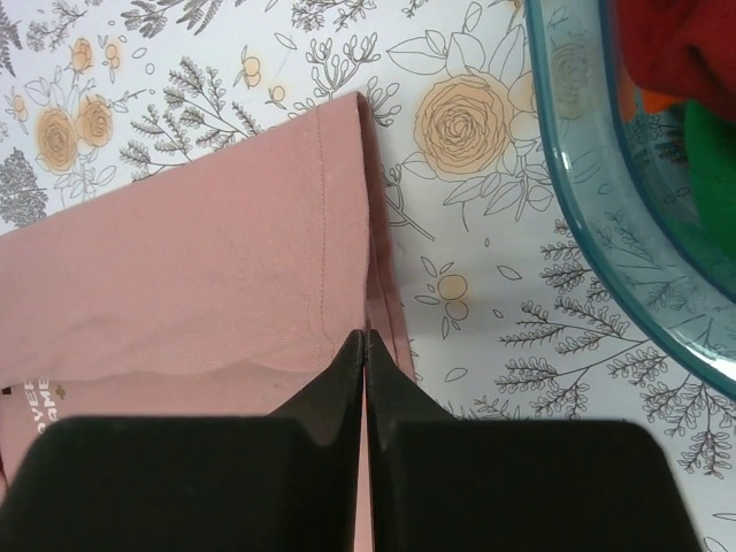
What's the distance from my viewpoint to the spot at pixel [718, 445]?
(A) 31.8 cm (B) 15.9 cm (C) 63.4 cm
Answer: (B)
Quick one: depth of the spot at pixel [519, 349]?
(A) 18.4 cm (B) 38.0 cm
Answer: (A)
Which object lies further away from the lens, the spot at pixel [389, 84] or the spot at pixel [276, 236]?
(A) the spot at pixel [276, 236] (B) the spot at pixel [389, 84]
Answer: (A)
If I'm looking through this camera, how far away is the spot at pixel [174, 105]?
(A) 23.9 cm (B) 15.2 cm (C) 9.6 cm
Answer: (A)
